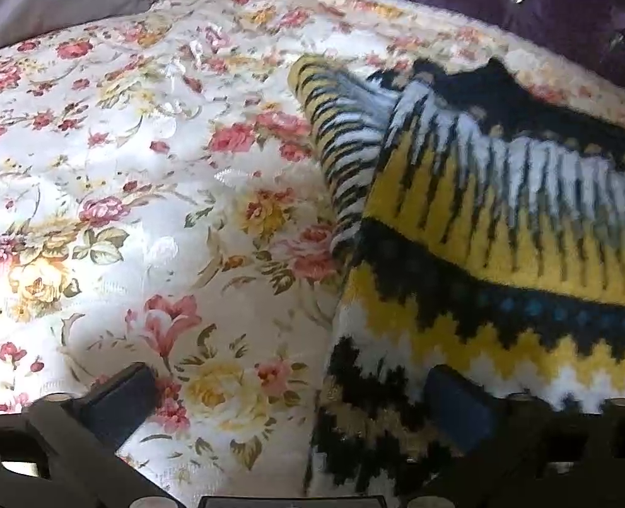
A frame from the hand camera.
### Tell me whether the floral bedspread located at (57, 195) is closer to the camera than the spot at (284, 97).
Yep

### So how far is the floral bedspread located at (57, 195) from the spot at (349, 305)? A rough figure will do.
14cm

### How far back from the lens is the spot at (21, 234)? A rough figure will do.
Roughly 17cm from the viewpoint.

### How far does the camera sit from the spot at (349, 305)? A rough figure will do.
14cm or so.

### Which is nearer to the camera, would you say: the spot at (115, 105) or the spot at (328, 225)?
It looks like the spot at (328, 225) is nearer.

